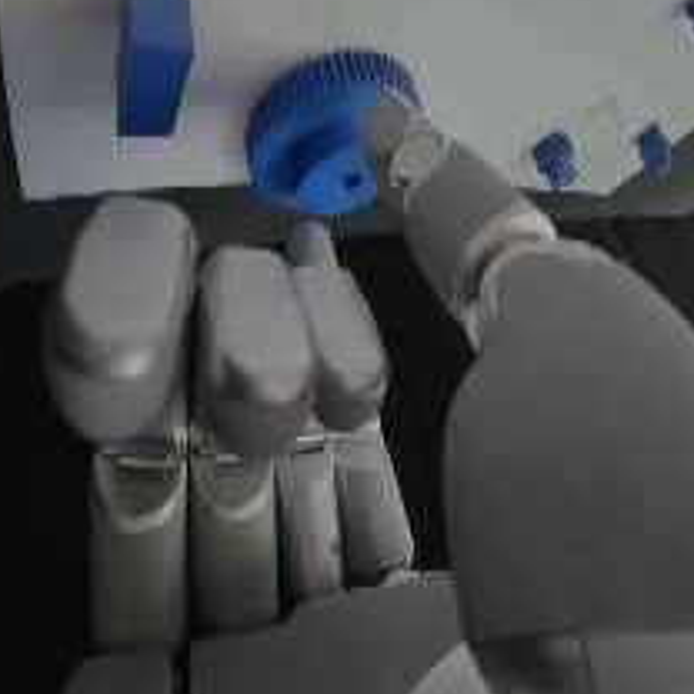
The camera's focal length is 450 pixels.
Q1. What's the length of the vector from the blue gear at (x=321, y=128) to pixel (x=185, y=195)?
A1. 0.072 meters

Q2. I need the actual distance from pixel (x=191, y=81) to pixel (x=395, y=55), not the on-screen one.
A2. 0.062 meters

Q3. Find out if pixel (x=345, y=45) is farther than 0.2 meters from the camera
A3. no

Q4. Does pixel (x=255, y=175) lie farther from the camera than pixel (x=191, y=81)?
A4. yes

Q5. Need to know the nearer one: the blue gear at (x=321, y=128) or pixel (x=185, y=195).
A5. the blue gear at (x=321, y=128)

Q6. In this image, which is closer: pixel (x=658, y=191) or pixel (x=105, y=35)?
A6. pixel (x=105, y=35)

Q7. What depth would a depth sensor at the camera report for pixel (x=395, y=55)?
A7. 0.129 meters

